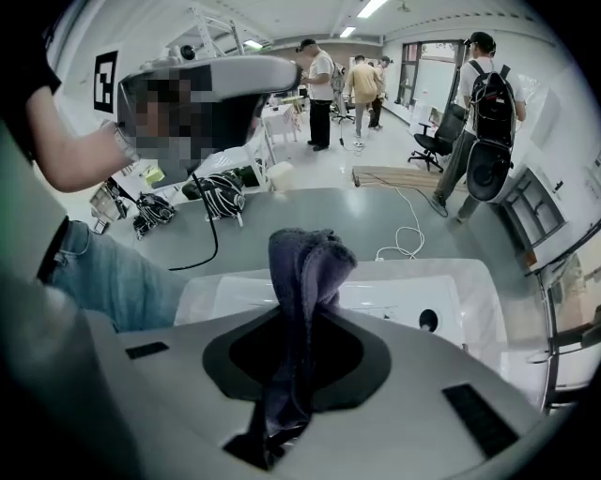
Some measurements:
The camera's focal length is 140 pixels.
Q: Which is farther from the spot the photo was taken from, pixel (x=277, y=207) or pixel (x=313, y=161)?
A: Pixel (x=313, y=161) is deeper.
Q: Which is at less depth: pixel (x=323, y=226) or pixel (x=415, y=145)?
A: Pixel (x=323, y=226).
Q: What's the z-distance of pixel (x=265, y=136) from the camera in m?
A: About 1.43 meters from the camera.
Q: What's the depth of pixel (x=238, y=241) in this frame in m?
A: I'd say 1.15 meters.
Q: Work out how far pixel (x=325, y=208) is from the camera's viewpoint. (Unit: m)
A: It's about 1.22 meters away.
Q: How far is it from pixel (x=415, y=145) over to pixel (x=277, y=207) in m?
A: Looks like 3.14 meters.
